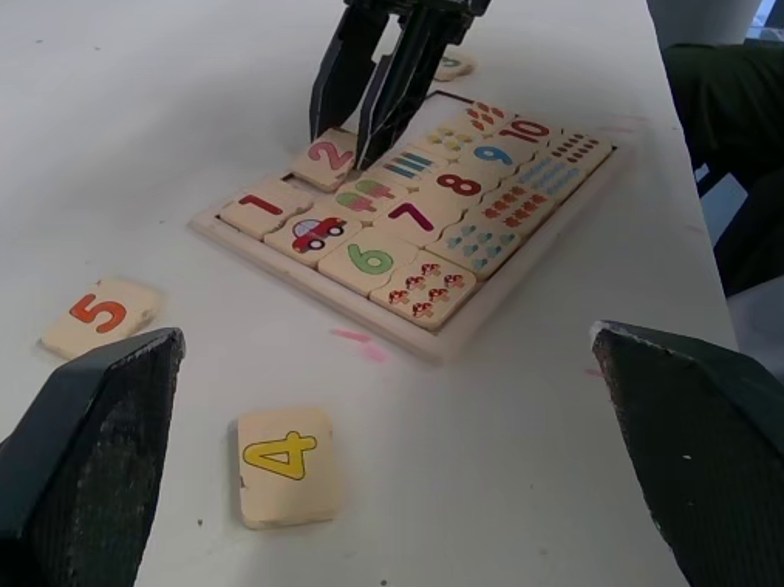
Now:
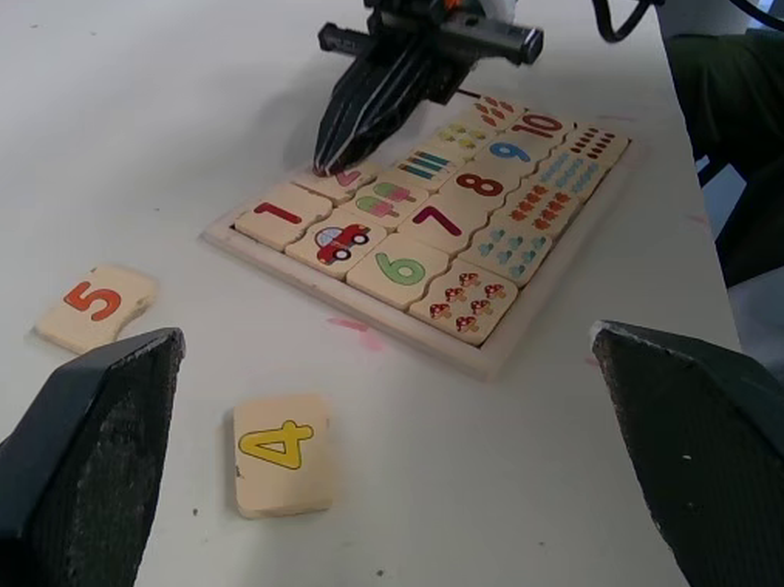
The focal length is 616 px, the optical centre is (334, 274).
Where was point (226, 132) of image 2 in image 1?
[215, 135]
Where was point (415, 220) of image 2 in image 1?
[391, 215]
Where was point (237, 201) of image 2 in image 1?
[225, 195]
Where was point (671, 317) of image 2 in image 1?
[642, 309]
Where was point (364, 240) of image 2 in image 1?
[339, 232]
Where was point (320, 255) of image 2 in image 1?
[296, 244]
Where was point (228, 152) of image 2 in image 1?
[215, 154]
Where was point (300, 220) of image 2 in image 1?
[281, 211]
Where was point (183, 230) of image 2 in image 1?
[167, 227]
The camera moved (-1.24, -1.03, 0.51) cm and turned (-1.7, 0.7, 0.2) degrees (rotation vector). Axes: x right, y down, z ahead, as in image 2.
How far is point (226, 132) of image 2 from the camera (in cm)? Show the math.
Same point in image 1: (215, 135)
Lens distortion: small
Without the rotation = (215, 135) rotated by (1.7, -0.7, -0.2) degrees = (206, 116)
Parallax in x = 206 - 226 = -20 px
Pixels from centre = 206 - 334 = -128 px
Depth = (focal length × move right - pixels from centre × move ahead) / parallax = (616 × (-1.24) - (-128) × 0.51) / (-20) = (-763.84 - (-65.28)) / (-20) = -698.56 / (-20) = 34.9 cm
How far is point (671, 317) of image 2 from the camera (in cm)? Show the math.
Same point in image 1: (642, 309)
Lens distortion: small
Without the rotation = (642, 309) rotated by (1.7, -0.7, -0.2) degrees = (632, 289)
Parallax in x = 632 - 671 = -39 px
Pixels from centre = 632 - 334 = 298 px
Depth = (focal length × move right - pixels from centre × move ahead) / parallax = (616 × (-1.24) - 298 × 0.51) / (-39) = (-763.84 - 151.98) / (-39) = -915.82 / (-39) = 23.5 cm
